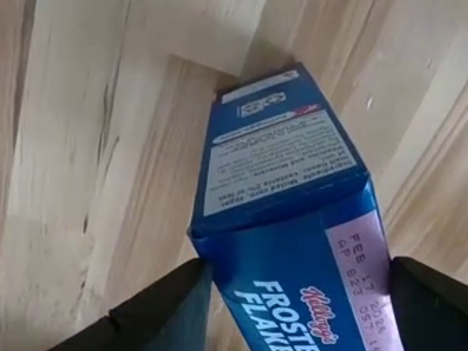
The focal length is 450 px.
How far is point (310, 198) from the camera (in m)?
0.09
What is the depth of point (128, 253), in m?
0.24
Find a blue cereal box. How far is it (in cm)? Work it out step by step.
Position in the image: (285, 231)
Endpoints: (215, 278), (378, 215)
Size in the image = sqrt((378 - 215)^2 + (278 - 215)^2) = 175 px
Physical size ≈ 3.8 cm
Distance = focal length * physical size / size in the image = 450 * 3.8 / 175 = 9.8 cm
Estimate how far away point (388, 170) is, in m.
0.24
